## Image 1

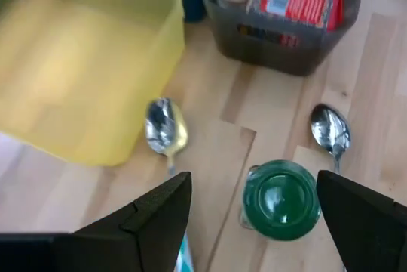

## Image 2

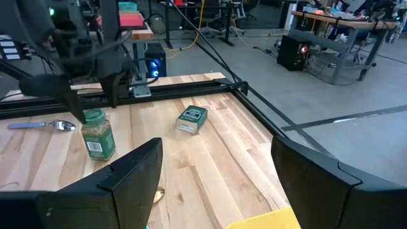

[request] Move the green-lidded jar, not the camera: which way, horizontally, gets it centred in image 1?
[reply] left
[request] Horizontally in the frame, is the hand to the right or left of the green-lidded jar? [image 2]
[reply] right
